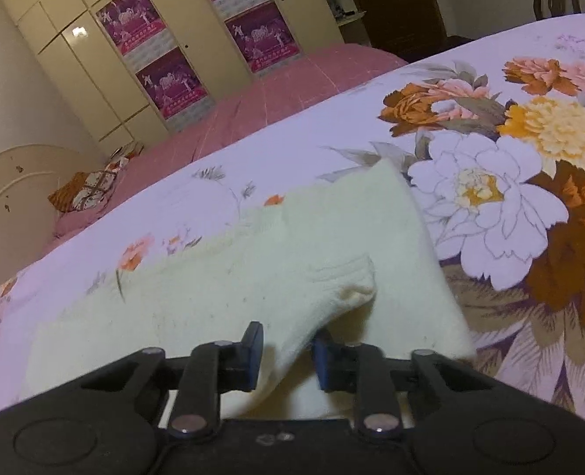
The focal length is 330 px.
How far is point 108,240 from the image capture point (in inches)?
15.96

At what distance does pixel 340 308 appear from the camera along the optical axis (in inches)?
5.82

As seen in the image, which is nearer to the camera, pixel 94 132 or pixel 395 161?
pixel 395 161

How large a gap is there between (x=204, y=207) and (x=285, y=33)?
90.54 inches

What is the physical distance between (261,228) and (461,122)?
0.21 meters

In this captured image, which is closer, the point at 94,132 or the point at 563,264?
the point at 563,264

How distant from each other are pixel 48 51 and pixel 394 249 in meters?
2.89

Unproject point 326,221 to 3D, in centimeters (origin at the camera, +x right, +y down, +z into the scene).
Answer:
(2.4, -1.2, 23.4)

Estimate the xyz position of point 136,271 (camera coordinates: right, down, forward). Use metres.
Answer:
(-0.161, 0.034, 0.310)

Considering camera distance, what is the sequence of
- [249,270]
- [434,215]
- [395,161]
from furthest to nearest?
1. [395,161]
2. [249,270]
3. [434,215]

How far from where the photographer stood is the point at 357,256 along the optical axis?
0.625ft

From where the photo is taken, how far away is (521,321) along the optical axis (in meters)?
0.13

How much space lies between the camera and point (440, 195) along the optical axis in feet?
0.71

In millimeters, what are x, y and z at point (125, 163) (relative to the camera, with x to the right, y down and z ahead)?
(-1184, -539, 2080)

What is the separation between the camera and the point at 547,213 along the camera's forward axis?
162 millimetres

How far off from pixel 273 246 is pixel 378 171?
0.10m

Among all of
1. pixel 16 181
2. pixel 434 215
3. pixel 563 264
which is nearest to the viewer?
pixel 563 264

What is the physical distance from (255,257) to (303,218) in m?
0.05

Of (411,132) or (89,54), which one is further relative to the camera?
(89,54)

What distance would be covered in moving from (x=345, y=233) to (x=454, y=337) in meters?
0.11

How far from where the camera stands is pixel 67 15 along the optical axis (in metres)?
1.58

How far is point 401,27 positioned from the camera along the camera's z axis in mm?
2522

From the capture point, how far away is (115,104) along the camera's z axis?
215.6 cm
